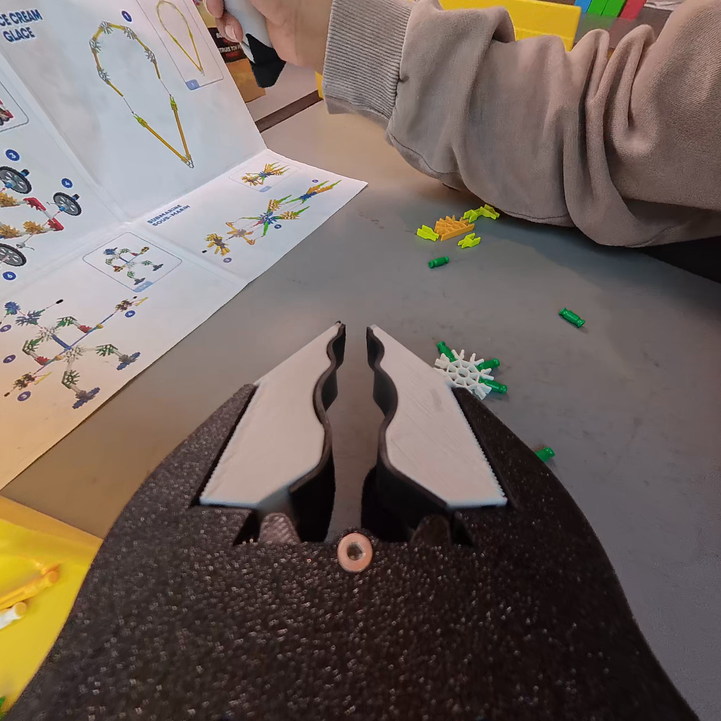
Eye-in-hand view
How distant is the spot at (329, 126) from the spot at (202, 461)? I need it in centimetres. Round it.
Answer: 49 centimetres
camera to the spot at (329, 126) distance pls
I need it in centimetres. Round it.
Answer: 42 centimetres
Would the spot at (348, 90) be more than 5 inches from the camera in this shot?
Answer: Yes
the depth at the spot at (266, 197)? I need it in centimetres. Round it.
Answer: 32 centimetres
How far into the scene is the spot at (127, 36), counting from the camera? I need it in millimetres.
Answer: 253 millimetres
